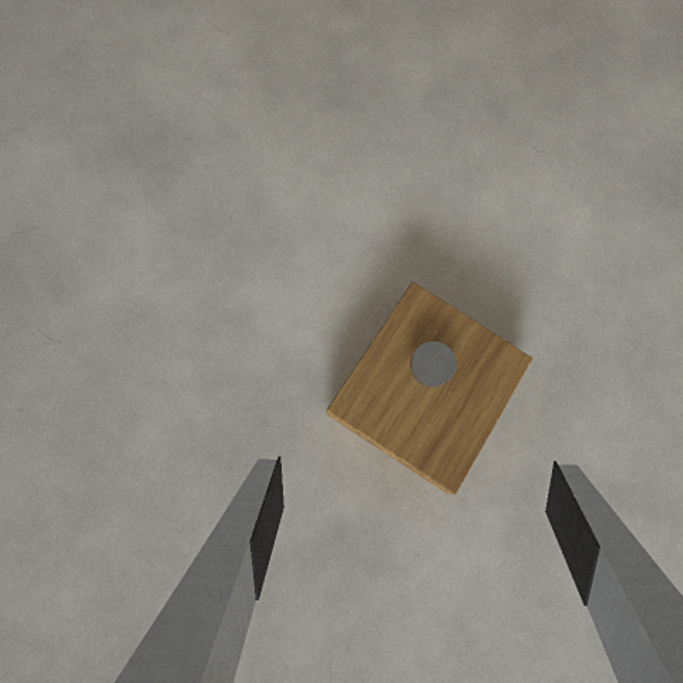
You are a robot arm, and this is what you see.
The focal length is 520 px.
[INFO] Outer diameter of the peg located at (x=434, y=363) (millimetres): 19
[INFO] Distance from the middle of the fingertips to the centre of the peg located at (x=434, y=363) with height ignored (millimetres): 50
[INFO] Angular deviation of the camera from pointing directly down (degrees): 14
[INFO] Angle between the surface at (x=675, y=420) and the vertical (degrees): 90
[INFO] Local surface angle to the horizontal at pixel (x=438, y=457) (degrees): 0
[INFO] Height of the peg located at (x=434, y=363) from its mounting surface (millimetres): 6
